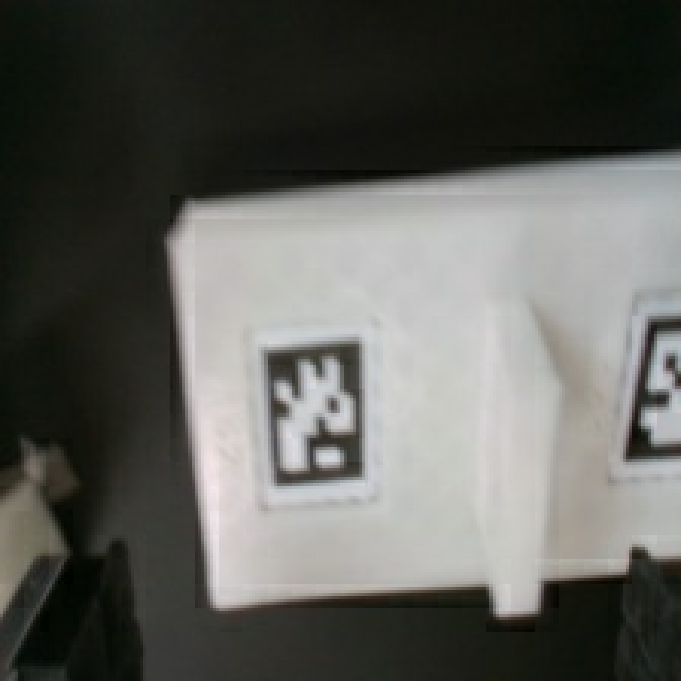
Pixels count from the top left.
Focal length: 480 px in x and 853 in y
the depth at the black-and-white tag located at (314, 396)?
It's 0.10m away.
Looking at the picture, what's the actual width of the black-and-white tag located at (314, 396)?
Around 0.02m, I'd say.
